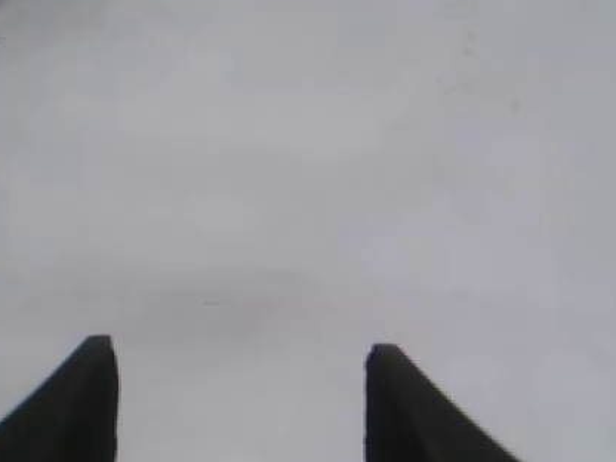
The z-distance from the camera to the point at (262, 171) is three hundred fifty-eight millimetres.
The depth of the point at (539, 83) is three hundred ninety millimetres.
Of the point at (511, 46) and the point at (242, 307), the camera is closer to the point at (242, 307).
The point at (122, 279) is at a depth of three hundred thirty-one millimetres.
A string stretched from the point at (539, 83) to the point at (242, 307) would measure one hundred eighty-nine millimetres.
